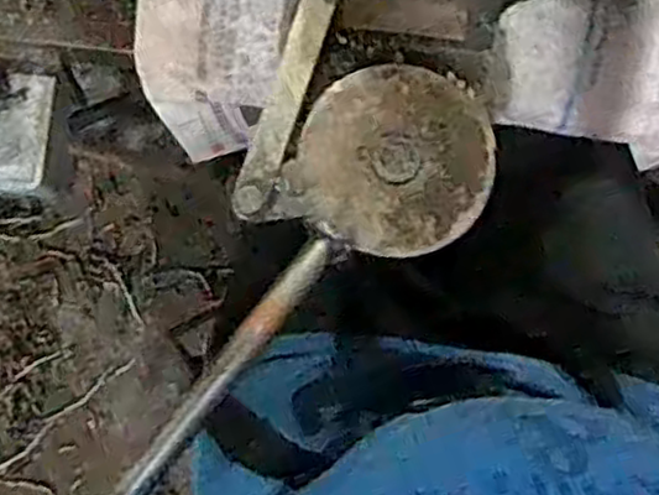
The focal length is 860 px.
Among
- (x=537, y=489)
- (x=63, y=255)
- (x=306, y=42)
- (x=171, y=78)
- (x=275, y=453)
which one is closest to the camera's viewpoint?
(x=537, y=489)

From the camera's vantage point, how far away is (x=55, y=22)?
62.0cm

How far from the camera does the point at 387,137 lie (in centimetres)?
45.9

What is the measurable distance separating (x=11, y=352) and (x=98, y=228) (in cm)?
22.6

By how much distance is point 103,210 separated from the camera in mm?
1284

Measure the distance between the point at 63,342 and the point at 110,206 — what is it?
0.219 metres

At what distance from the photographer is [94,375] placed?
1.295 metres

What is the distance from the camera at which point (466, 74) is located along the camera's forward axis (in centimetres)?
48.8

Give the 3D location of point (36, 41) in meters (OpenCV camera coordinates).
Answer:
(-0.226, -0.158, 0.629)

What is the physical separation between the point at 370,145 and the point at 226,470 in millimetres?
270

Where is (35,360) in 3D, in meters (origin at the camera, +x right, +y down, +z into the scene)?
(-0.444, 0.173, 1.277)

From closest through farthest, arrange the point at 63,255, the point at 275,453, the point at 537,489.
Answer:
the point at 537,489 → the point at 275,453 → the point at 63,255

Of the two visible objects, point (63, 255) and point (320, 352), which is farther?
point (63, 255)

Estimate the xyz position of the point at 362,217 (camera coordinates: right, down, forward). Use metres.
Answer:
(0.017, -0.016, 0.457)

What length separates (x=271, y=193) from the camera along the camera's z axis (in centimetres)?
44.9

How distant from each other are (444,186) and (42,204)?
0.947 m

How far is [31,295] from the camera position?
126.9 cm

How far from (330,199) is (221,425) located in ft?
0.781

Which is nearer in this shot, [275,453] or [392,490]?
[392,490]

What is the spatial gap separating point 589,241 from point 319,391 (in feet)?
0.740

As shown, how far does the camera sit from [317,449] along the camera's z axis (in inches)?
22.34

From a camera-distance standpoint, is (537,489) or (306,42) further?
(306,42)

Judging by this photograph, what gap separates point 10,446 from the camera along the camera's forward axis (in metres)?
1.259
